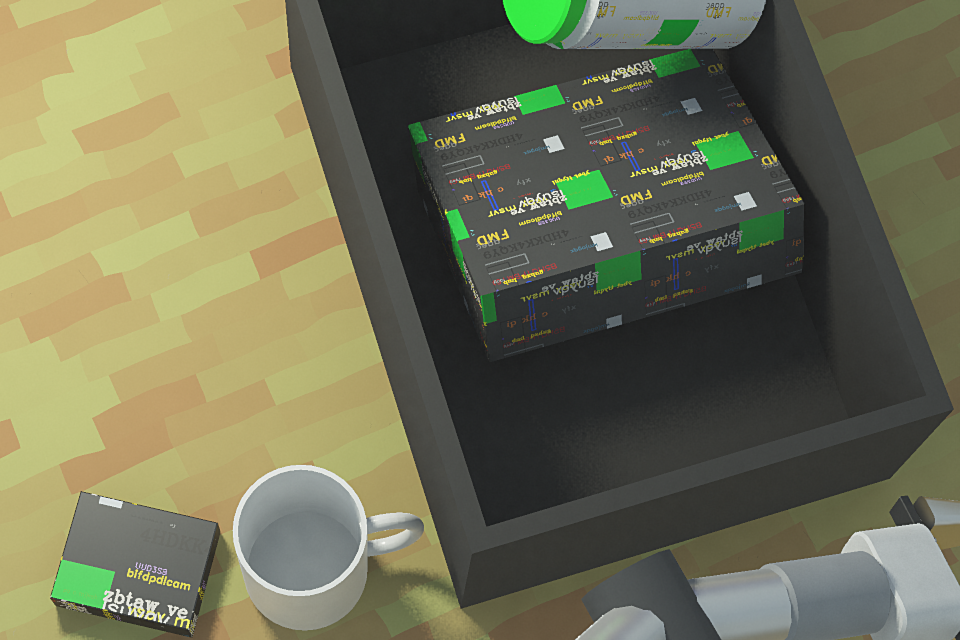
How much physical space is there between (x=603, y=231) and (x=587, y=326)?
64 millimetres

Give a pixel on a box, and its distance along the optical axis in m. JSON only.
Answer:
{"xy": [606, 201], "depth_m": 1.400}

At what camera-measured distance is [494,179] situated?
1.422 m

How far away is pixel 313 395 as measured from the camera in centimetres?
146.5

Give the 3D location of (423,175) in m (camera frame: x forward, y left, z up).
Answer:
(1.458, 0.037, 0.096)

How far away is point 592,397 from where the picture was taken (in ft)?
4.825

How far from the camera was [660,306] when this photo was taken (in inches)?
55.56

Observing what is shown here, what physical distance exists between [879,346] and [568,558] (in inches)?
9.23

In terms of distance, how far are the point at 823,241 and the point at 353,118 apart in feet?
1.040

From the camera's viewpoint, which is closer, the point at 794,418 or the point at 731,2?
the point at 731,2

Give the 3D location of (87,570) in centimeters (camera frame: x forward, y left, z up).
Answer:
(139.3, 24.9, -15.9)

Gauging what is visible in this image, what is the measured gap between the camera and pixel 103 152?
151.2 centimetres

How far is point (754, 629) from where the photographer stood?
1.128m

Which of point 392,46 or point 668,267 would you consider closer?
point 668,267

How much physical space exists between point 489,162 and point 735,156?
6.27 inches

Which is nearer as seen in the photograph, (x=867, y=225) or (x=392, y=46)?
(x=867, y=225)

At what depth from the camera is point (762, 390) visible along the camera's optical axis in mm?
1478

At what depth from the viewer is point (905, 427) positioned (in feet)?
4.301
